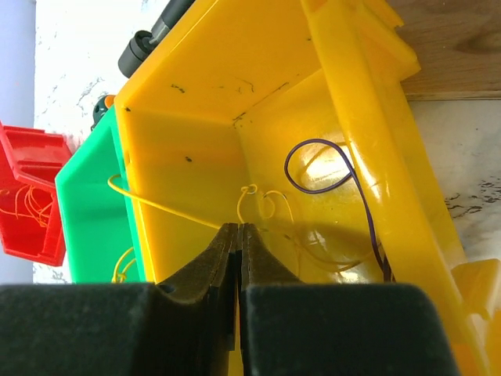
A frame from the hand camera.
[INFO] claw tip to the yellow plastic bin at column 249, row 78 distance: 76 millimeters
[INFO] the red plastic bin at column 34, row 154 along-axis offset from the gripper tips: 203 millimeters
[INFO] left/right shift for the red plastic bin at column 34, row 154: left 269 millimeters
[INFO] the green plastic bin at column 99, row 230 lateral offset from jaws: left 113 millimeters
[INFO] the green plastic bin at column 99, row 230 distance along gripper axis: 49 millimeters
